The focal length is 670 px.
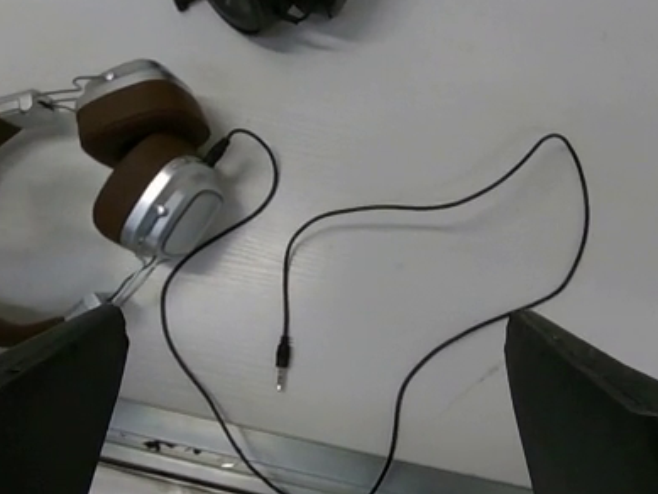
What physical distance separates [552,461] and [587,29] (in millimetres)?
393

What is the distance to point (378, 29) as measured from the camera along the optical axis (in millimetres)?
451

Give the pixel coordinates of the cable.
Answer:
[559, 291]

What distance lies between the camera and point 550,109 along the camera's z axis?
0.43 m

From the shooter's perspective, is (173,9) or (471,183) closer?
(471,183)

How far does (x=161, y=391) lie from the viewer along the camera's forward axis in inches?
16.86

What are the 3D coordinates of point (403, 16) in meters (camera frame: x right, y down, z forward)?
(0.051, -0.158, 0.451)

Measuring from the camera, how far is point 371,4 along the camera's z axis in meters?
0.45

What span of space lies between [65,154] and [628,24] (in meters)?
0.39

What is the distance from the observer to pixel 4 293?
446 millimetres

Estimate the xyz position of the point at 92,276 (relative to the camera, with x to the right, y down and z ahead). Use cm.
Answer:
(-15.7, 2.0, 44.3)

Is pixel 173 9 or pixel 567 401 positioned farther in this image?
pixel 173 9

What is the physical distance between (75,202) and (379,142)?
209 mm

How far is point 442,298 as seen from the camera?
421 millimetres

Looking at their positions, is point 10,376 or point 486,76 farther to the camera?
point 486,76

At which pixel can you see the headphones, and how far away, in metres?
(146, 185), 0.373 metres

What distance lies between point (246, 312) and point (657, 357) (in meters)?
0.26

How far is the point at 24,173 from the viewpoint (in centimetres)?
45.7

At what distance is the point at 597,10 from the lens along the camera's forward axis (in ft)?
1.44
